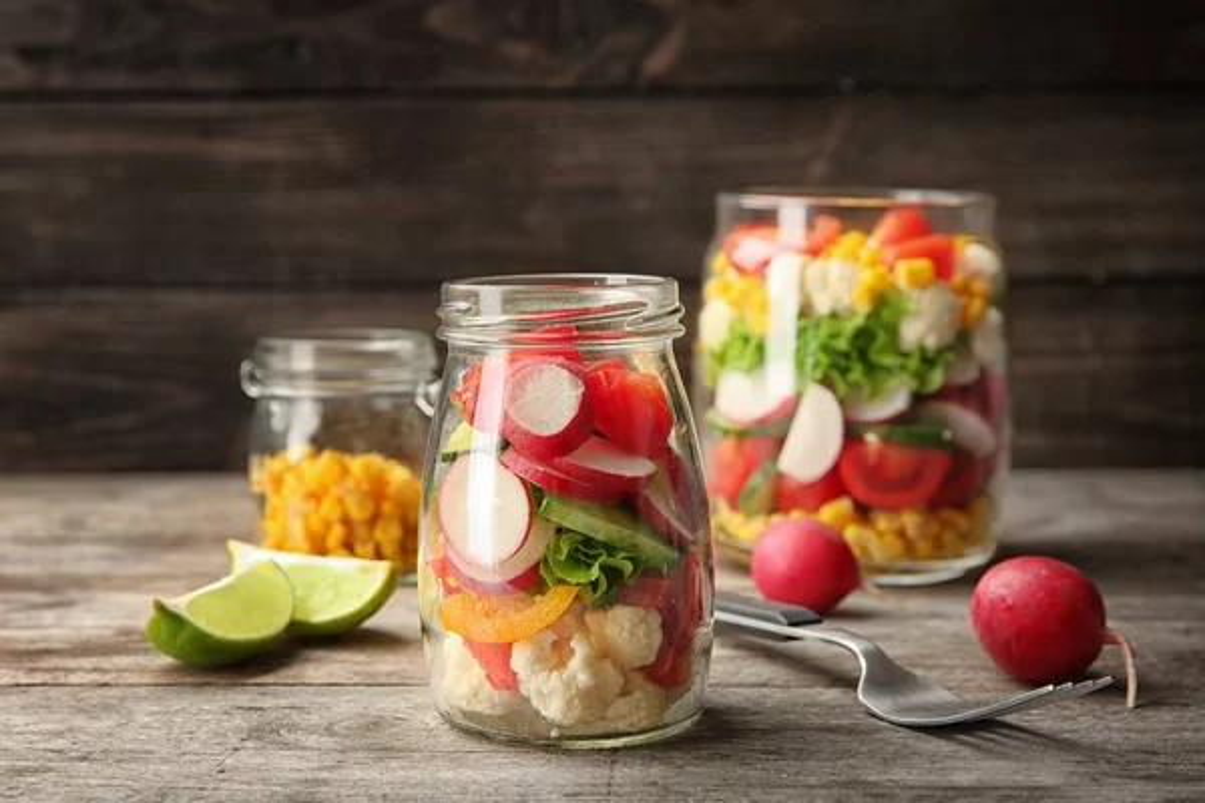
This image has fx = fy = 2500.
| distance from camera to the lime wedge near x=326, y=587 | 766 millimeters |
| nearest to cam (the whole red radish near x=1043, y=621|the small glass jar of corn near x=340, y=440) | the whole red radish |
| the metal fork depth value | 700 millimeters |
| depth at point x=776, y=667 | 729 millimeters |
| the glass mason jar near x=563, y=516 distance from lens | 633 millimeters |
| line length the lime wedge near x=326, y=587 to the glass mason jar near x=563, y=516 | 155 millimeters |
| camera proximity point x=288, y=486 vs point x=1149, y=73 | point x=288, y=486 |
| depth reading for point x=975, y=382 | 821 millimeters |
